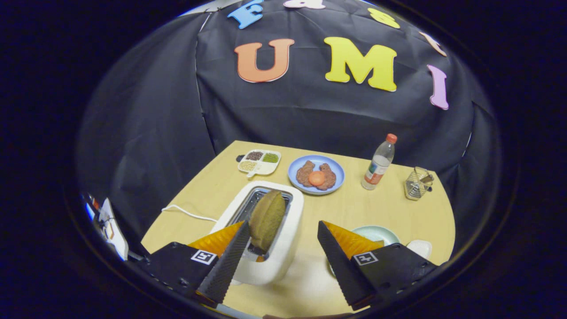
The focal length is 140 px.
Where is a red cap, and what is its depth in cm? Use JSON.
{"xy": [391, 139], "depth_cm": 32.2}
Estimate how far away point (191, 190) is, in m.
0.42
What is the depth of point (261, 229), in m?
0.14
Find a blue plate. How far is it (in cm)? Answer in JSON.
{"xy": [294, 170], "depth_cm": 51.6}
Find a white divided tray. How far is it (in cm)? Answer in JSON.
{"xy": [265, 168], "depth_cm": 51.9}
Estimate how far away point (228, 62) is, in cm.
51.8
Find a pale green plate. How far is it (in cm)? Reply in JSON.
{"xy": [376, 231], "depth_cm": 28.1}
